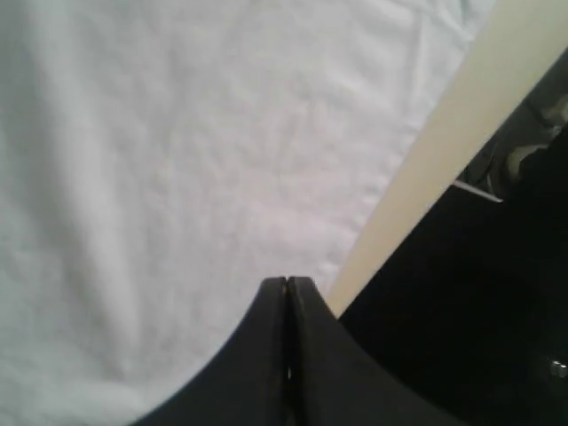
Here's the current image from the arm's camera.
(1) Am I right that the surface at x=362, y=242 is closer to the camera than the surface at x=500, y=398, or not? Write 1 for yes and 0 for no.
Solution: 1
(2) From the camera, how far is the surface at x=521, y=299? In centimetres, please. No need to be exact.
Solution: 31 centimetres
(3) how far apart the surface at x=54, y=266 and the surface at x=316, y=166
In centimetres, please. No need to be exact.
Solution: 14 centimetres
